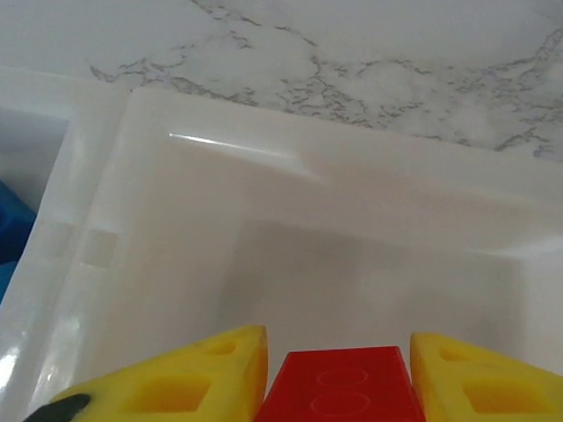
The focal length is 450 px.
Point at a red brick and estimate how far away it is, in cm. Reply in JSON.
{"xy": [337, 408], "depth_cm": 7.9}
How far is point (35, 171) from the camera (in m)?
0.169
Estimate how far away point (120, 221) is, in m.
0.088
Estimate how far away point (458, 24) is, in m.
0.191
